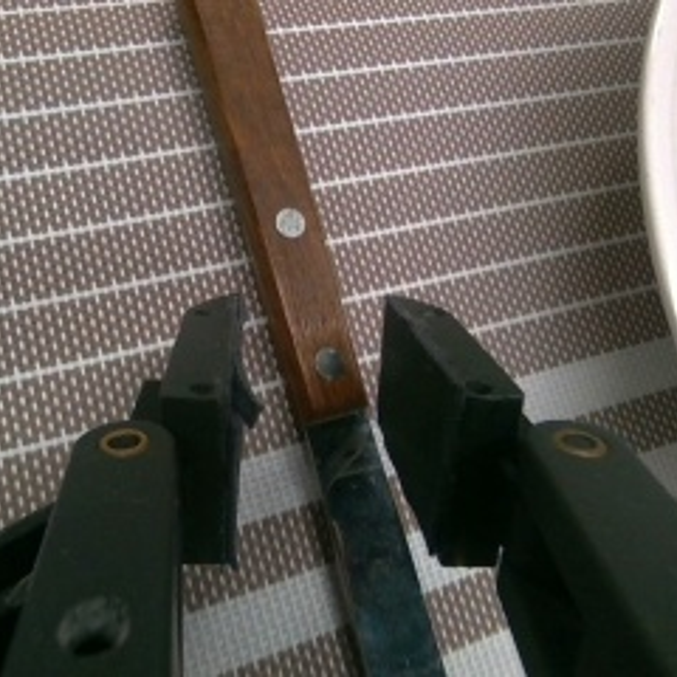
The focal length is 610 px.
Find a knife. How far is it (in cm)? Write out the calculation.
Location: (382, 585)
Opposite edges: (275, 347), (345, 327)
Apparent size = √((345 - 275)² + (347 - 327)²) = 73 px
True size ≈ 1.4 cm
Depth = focal length · true size / apparent size = 610 · 1.4 / 73 = 11.7 cm
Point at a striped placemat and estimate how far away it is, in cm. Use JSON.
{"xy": [57, 229], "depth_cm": 11.8}
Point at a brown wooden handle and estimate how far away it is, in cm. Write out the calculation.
Location: (235, 77)
Opposite edges: (237, 215), (307, 195)
Apparent size = √((307 - 237)² + (215 - 195)²) = 73 px
True size ≈ 1.5 cm
Depth = focal length · true size / apparent size = 610 · 1.5 / 73 = 12.5 cm
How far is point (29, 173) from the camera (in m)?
0.12
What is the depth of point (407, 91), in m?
0.14
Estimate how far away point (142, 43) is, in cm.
13.2
